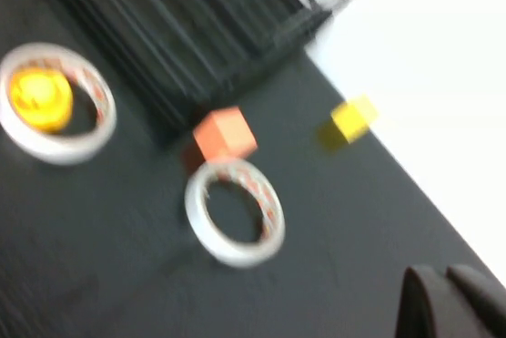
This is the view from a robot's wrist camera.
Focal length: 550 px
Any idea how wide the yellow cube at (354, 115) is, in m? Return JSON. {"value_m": 0.050}
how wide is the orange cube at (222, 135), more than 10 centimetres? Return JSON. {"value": false}
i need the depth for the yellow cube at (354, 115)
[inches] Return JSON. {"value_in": 25.7}
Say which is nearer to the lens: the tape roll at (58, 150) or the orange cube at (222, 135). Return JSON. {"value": "tape roll"}
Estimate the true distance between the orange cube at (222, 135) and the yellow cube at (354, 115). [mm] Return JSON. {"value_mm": 215}
